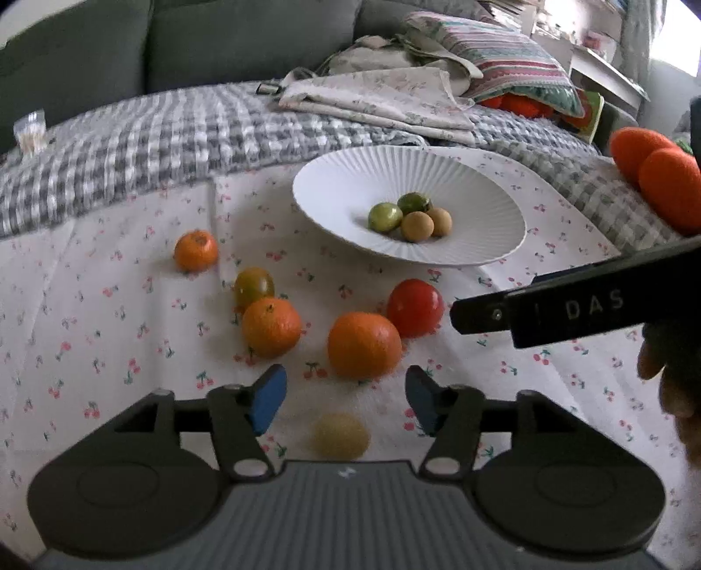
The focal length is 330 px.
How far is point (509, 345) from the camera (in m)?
0.213
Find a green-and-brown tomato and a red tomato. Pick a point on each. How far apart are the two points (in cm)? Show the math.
Green-and-brown tomato: at (254, 287), depth ≈ 21.5 cm
Red tomato: at (415, 307), depth ≈ 20.4 cm
Difference across the image ≈ 10.6 cm
Depth difference = 21.5 - 20.4 = 1.1 cm
Distance = √(difference across the image² + depth difference²) = √(10.6² + 1.1²) = 10.7 cm
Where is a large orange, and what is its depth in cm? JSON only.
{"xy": [365, 345], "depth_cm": 17.1}
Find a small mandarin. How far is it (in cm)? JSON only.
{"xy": [196, 250], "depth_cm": 23.7}
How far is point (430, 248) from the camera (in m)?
0.271
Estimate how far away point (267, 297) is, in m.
0.203
